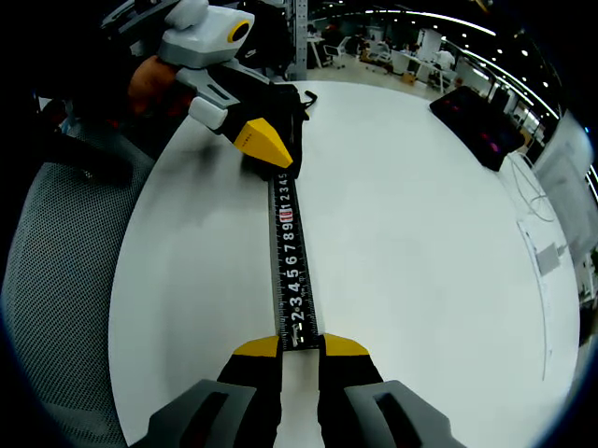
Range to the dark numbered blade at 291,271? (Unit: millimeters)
~126 millimeters
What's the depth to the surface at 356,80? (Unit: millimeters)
~2246 millimeters
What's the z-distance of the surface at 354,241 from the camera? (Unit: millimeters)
~158 millimeters
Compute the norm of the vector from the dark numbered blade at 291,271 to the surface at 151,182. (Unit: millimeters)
~244 millimeters
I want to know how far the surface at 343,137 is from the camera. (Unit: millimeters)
~225 millimeters
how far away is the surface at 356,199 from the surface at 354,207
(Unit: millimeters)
~11 millimeters
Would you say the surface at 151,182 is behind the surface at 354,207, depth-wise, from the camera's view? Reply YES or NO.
YES
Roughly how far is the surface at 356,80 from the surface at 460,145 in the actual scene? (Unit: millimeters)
~3048 millimeters
